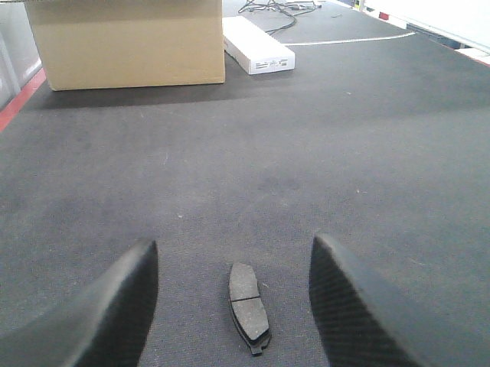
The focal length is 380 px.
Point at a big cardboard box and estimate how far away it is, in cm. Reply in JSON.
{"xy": [96, 43], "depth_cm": 92.2}
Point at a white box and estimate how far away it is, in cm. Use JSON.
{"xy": [259, 53], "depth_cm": 107.5}
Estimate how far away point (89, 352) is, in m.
0.060
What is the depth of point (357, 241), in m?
0.491
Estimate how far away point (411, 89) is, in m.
0.940
